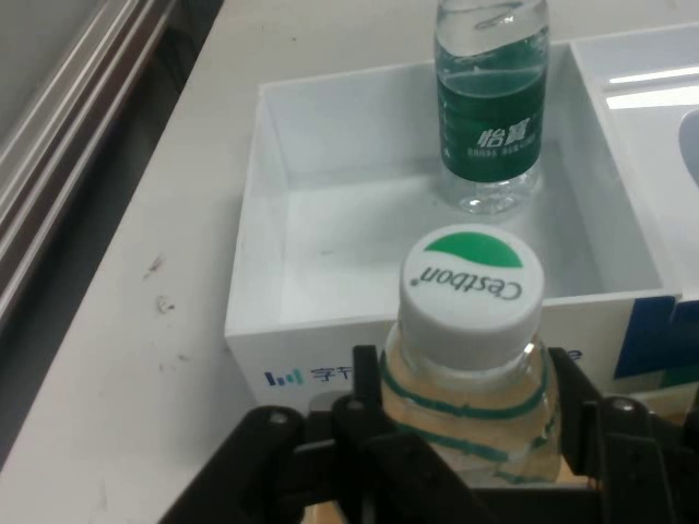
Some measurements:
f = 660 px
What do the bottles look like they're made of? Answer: Clear plastic
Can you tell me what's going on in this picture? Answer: A black gripper is around a Cestbon water bottle with a white cap, in front of an open white box that has another bottle standing in it, all on a pale surface.
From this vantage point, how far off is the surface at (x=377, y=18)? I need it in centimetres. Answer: around 60.9 cm
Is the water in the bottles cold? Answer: I can't tell the water's temperature from a photo.
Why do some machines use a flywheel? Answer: A flywheel stores rotational energy and helps keep the machine's speed steady.
